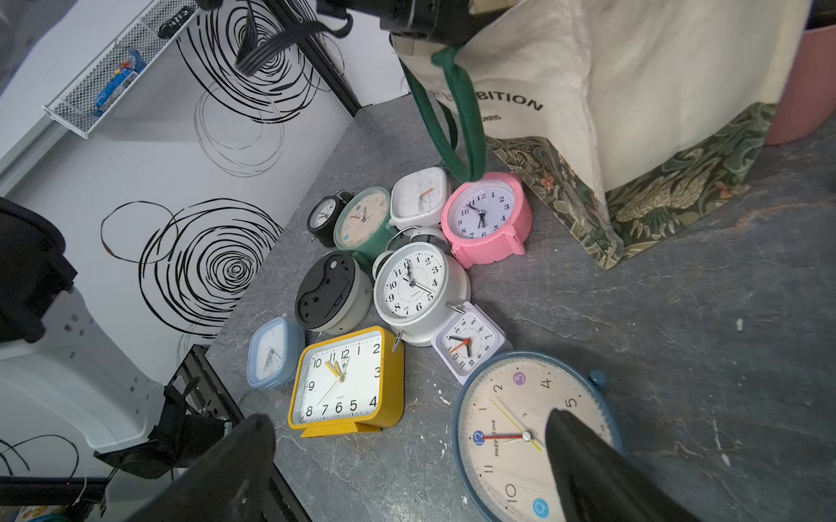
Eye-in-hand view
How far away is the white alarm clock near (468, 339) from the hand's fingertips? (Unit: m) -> 0.210 meters in a straight line.
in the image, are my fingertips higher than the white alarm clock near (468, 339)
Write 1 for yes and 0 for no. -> 0.
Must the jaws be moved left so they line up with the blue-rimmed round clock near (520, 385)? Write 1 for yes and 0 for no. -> 0
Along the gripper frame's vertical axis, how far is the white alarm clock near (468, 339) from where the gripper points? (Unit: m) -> Move 0.112 meters down.
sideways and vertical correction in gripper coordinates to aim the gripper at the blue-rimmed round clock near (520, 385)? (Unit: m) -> It's 0.093 meters right and 0.112 meters down.
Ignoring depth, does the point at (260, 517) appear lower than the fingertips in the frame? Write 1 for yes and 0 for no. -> 1.
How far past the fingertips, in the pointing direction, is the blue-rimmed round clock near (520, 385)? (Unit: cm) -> Around 11.6 centimeters to go.
